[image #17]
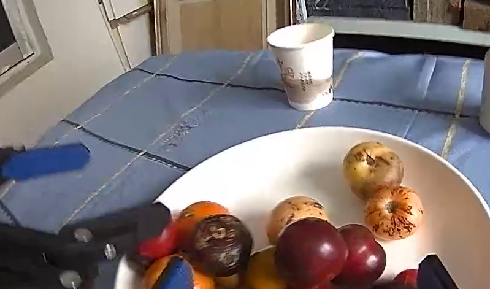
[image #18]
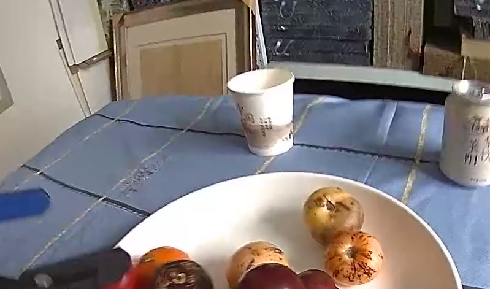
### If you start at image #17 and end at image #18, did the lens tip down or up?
Up.

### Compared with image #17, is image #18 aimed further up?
Yes.

